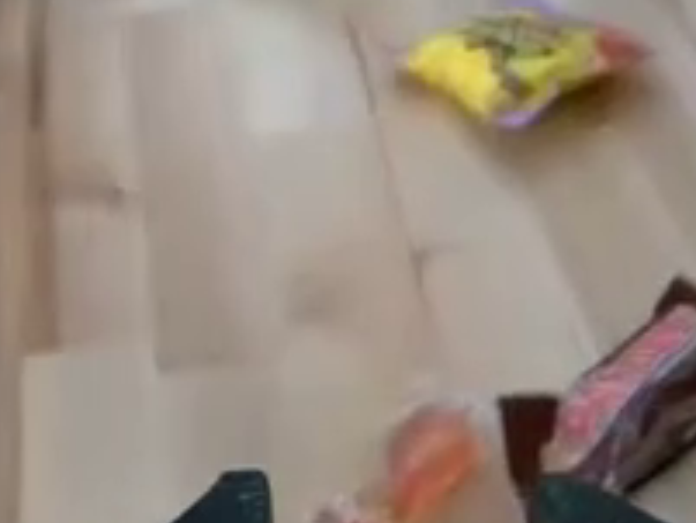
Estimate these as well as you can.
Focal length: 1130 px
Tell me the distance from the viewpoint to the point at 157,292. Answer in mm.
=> That's 376 millimetres.
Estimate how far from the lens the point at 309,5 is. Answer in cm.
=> About 49.5 centimetres from the camera.
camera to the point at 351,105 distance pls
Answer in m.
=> Somewhere near 0.440 metres.
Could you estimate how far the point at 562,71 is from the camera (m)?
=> Somewhere near 0.415 metres.
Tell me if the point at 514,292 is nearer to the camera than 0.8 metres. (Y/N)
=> Y
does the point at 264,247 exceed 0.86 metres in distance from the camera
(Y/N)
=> N
